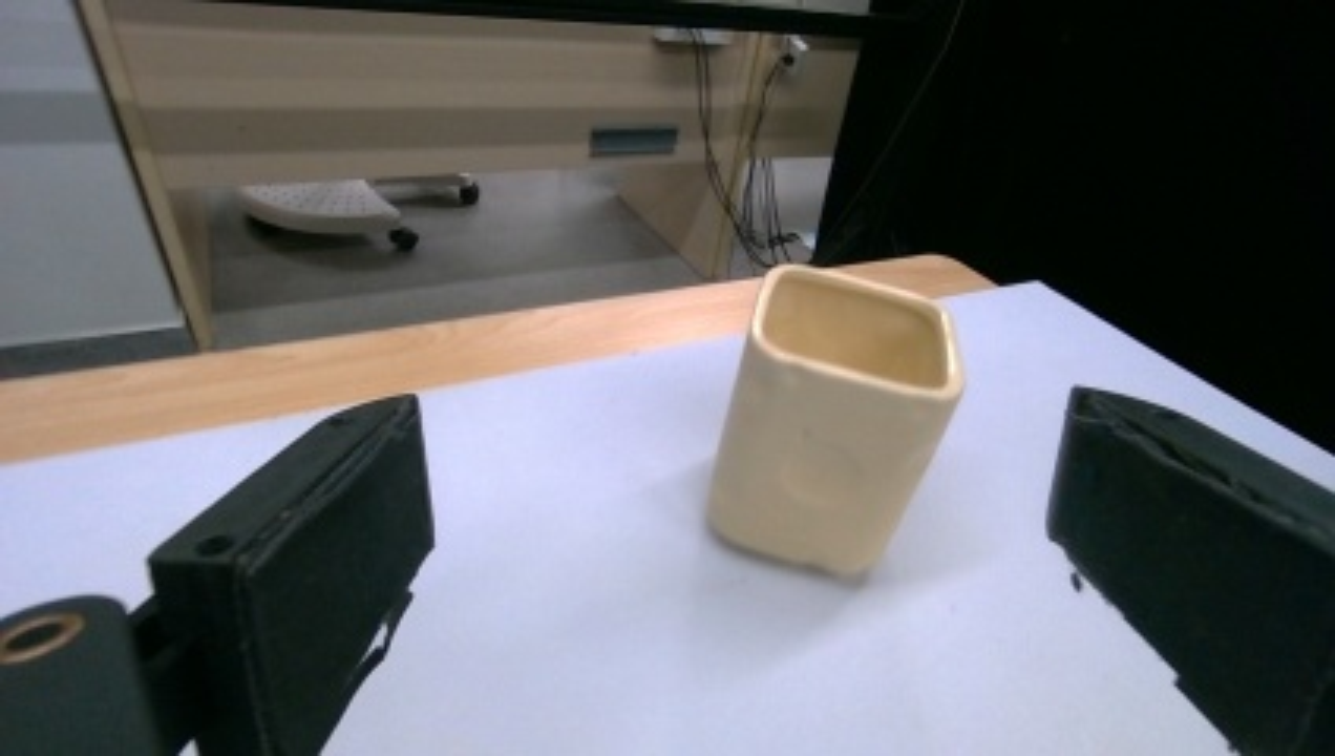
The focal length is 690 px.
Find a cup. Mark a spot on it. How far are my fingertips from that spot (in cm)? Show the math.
Where the fingertips would meet: at (726, 423), depth ≈ 11.4 cm
Cup: at (832, 423), depth ≈ 25.4 cm
Ahead = object depth - fingertip depth = 25.4 - 11.4 = 14.0 cm
Right of the fingertips ≈ 5.1 cm
Down from the fingertips ≈ 1.0 cm
Total distance = sqrt(ahead^2 + right^2 + down^2) = sqrt(14.0^2 + 5.1^2 + 1.0^2) = 14.9 cm
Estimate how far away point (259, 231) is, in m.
1.709
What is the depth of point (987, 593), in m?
0.313
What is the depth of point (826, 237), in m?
1.558
